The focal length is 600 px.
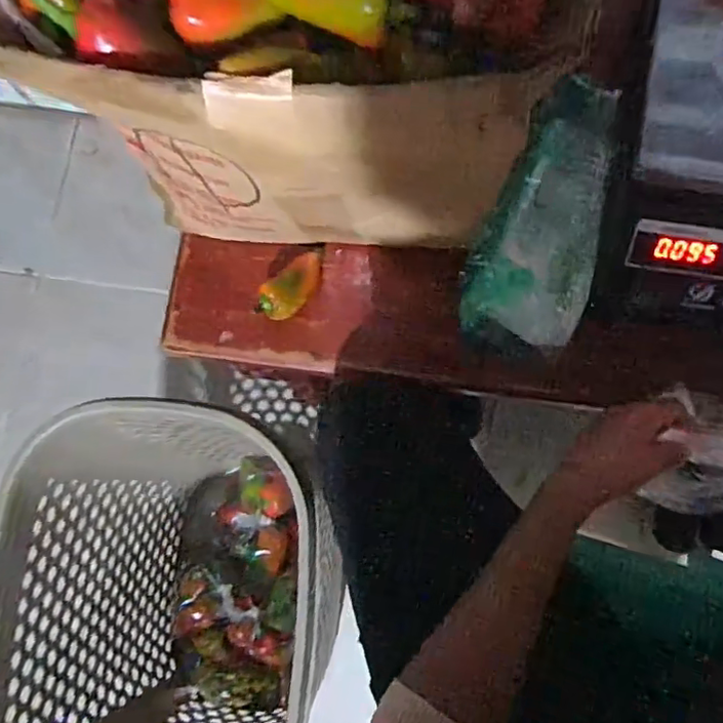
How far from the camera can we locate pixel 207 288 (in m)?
0.600

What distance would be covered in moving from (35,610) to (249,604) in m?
0.302

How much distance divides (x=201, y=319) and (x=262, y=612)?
0.481 metres

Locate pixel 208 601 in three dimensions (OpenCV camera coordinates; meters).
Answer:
(-0.219, 0.349, 0.860)

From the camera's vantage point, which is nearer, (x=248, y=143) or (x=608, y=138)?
(x=248, y=143)

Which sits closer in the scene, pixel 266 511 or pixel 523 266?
pixel 523 266

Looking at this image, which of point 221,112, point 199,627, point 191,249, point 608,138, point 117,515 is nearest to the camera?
point 221,112

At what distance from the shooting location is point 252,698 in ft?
2.804

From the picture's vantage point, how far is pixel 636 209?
509mm

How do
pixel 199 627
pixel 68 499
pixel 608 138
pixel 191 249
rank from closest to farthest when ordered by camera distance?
pixel 608 138 < pixel 191 249 < pixel 68 499 < pixel 199 627

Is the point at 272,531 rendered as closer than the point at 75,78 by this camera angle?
No

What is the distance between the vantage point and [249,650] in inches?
33.53

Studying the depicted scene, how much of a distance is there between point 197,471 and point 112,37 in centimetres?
63.2

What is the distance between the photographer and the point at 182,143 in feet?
1.315

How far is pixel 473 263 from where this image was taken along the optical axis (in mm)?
552

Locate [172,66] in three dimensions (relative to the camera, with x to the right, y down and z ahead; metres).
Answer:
(-0.102, -0.161, 0.362)

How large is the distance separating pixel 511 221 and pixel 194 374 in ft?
2.070

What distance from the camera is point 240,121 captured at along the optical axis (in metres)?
0.353

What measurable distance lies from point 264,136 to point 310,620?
416 millimetres

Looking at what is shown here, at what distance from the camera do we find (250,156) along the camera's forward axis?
38.9cm

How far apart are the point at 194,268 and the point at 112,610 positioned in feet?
1.528

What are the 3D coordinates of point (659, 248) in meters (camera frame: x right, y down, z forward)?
(0.249, -0.093, 0.484)

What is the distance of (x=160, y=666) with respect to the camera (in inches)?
33.84
